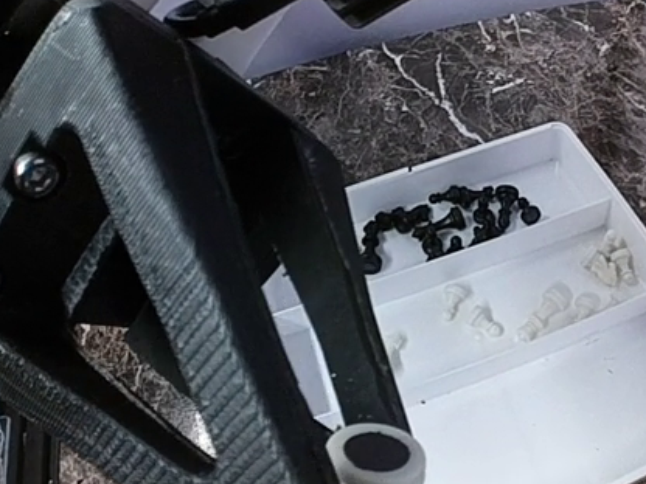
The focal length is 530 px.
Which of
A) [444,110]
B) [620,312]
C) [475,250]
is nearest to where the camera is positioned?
[620,312]

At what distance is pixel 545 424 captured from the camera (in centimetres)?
29.9

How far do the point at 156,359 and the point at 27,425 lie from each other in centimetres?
36.2

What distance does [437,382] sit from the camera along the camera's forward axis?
1.031 ft

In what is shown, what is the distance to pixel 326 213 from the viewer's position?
107 mm

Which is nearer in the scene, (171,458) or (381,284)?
(171,458)

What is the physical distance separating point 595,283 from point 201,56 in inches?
13.27

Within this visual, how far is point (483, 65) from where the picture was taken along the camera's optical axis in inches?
20.54

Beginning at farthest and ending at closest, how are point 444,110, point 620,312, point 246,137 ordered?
1. point 444,110
2. point 620,312
3. point 246,137

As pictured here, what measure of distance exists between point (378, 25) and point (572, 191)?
0.323 metres

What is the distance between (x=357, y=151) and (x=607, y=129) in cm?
23.5

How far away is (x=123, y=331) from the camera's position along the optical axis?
0.423 m

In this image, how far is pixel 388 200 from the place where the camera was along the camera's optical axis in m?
0.414

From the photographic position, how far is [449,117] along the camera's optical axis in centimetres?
48.5

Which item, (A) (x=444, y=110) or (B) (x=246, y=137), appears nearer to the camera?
(B) (x=246, y=137)

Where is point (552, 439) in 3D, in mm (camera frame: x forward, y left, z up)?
(291, -140, -122)

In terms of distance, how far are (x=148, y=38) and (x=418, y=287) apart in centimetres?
32.0

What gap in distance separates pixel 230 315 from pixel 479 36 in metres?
0.580

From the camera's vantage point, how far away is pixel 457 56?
54.0 cm

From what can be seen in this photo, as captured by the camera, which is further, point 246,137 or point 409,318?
point 409,318

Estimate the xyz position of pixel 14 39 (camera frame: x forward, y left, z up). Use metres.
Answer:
(0.079, 0.055, 0.036)

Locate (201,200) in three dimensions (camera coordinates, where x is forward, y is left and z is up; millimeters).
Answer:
(66, 16, 5)

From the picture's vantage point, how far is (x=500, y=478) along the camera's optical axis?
0.939 feet
